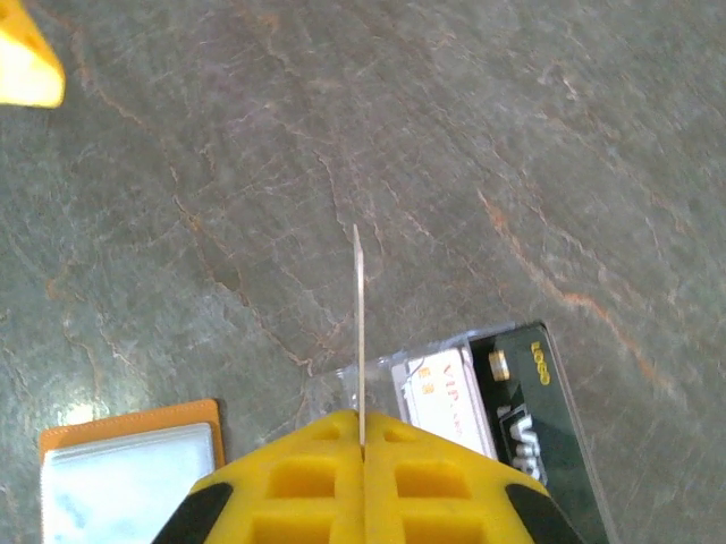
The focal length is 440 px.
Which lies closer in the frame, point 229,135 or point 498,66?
point 229,135

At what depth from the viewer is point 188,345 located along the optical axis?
0.282 metres

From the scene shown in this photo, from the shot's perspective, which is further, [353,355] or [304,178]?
[304,178]

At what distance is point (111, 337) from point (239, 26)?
0.842 feet

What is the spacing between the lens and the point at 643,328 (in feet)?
0.956

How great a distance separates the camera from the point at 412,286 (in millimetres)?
296

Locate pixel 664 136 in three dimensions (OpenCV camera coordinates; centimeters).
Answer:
(22.5, -10.0, 33.3)

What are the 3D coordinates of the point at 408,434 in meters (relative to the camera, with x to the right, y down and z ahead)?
(0.007, 0.030, 0.080)

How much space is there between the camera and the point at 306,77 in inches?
13.42

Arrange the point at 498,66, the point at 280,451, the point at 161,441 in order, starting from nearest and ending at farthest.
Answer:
the point at 280,451 < the point at 161,441 < the point at 498,66

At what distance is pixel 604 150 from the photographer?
1.077ft

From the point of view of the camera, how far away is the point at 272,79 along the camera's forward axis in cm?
34.0

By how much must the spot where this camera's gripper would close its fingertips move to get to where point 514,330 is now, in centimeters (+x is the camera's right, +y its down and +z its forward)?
(6.1, -0.9, 9.1)

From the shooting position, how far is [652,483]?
0.868ft

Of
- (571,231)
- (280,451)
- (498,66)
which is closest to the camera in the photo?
(280,451)

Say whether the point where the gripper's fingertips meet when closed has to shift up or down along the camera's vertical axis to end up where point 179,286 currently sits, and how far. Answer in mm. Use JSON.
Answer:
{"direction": "up", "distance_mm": 23}

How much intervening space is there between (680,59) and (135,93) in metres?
0.430

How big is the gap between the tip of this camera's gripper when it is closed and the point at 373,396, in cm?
17.8

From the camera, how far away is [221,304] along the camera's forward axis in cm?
29.0

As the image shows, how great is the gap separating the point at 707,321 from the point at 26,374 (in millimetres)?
442

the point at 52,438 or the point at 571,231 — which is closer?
the point at 52,438

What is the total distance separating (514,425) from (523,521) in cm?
13.8

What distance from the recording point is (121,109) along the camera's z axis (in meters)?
0.330

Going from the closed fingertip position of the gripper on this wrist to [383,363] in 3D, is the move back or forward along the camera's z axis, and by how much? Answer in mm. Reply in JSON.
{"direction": "forward", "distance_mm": 145}

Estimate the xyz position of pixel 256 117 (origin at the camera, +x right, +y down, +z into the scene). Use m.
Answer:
(-0.083, -0.113, 0.330)

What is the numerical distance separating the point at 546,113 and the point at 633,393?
20.8 centimetres
